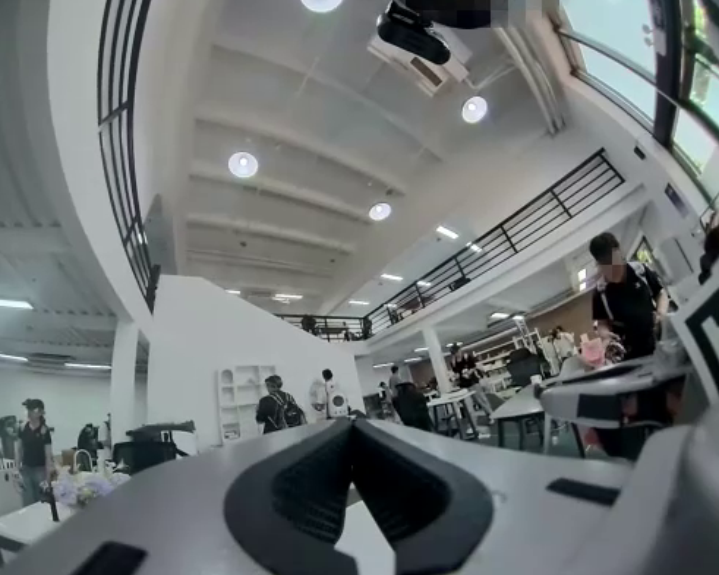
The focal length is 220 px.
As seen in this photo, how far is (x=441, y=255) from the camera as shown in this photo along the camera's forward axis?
972.2cm

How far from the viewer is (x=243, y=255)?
8238mm

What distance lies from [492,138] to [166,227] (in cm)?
910.8

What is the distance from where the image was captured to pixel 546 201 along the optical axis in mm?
4469

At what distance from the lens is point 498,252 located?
5.462m

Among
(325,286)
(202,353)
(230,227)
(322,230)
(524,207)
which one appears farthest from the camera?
(325,286)

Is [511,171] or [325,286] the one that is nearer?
[511,171]

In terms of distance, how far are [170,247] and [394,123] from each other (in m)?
6.905

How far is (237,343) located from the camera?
3.947 m

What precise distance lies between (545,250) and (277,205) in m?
7.551

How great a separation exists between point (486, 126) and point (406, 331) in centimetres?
663.2

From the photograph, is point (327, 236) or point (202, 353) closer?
point (202, 353)

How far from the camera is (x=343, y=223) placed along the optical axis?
27.705 ft

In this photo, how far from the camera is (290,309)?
1152.6cm

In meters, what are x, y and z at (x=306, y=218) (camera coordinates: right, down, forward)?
(-1.887, -2.517, 7.778)

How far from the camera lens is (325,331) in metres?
8.182

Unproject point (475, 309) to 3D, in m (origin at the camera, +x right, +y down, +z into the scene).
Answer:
(3.333, 0.589, 5.958)

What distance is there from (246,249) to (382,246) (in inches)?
208.37

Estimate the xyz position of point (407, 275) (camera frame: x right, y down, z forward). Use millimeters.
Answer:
(2418, -603, 10979)

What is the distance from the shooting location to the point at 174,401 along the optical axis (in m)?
2.770

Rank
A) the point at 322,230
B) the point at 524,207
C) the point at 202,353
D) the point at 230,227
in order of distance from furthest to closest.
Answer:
1. the point at 322,230
2. the point at 230,227
3. the point at 524,207
4. the point at 202,353

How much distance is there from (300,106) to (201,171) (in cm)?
314.7

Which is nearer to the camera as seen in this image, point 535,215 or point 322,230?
point 535,215
